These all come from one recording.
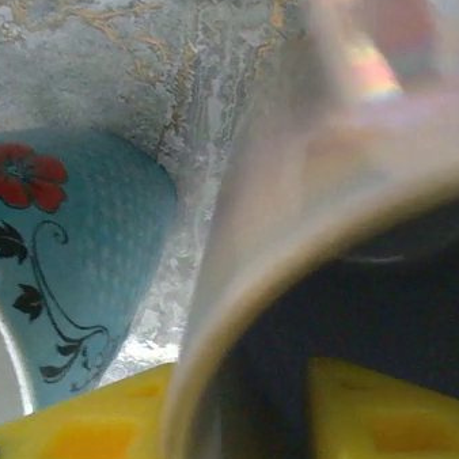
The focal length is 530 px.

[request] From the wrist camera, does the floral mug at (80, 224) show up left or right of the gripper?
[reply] left
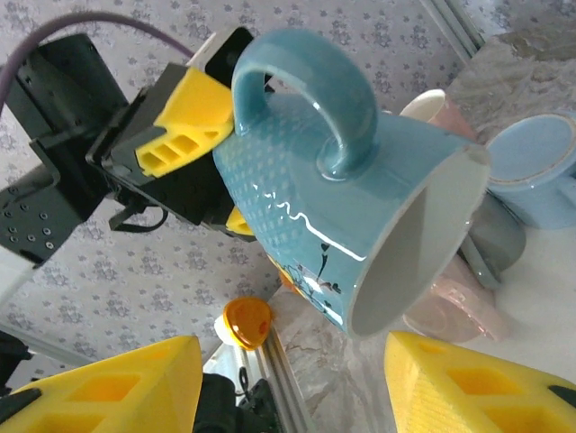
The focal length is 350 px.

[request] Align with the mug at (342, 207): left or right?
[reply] right
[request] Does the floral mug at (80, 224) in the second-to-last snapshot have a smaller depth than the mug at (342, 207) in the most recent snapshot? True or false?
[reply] false
